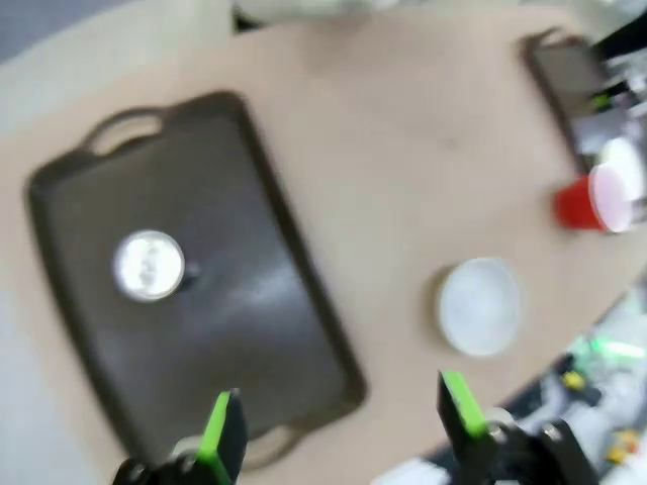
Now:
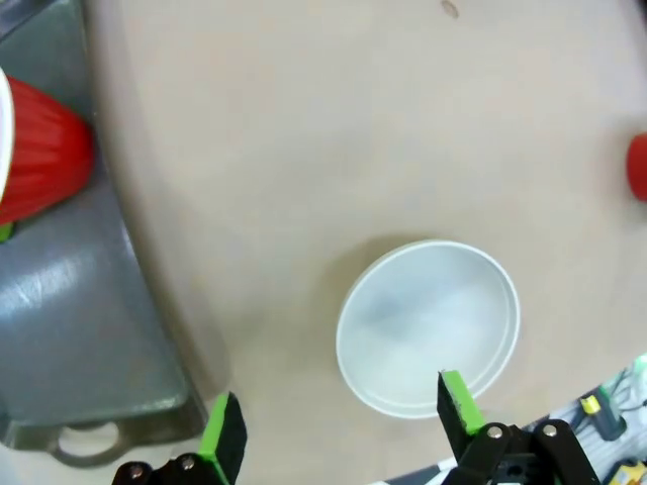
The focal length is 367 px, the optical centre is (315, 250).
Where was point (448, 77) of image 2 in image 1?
[434, 171]
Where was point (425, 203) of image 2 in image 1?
[434, 235]
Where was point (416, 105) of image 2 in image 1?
[423, 188]
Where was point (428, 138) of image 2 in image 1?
[430, 203]
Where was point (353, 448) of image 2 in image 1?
[423, 387]
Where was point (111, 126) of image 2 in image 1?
[286, 206]
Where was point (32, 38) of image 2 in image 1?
[218, 148]
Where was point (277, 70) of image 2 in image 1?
[363, 176]
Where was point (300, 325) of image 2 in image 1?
[389, 306]
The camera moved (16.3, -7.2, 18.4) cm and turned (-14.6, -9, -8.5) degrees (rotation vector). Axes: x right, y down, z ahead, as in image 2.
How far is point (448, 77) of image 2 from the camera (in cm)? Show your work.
Match in image 1: (434, 171)
Lens distortion: too large to triangulate
Depth by eye ≈ 21.1 cm
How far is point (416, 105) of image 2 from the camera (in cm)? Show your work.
Match in image 1: (423, 188)
Lens distortion: too large to triangulate
Depth by eye ≈ 21.2 cm
